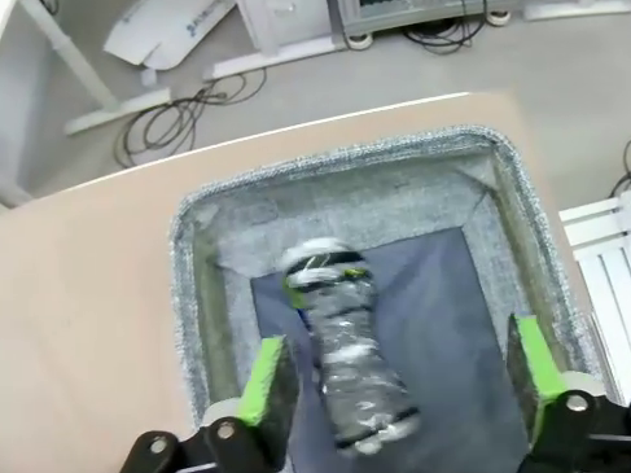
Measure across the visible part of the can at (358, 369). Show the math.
Real size ≈ 13.2 cm
Edge pixels: (315, 239), (383, 444)
Size in the image = √((383 - 315)² + (444 - 239)²) = 216 px
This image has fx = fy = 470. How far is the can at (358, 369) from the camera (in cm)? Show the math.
Distance = focal length × real size / size in the image = 470 × 13.2 / 216 = 28.7 cm
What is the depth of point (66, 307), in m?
0.34
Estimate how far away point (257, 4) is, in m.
1.29
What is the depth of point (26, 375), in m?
0.31
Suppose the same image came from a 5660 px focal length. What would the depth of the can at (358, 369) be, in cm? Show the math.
Distance = focal length × real size / size in the image = 5660 × 13.2 / 216 = 345.9 cm
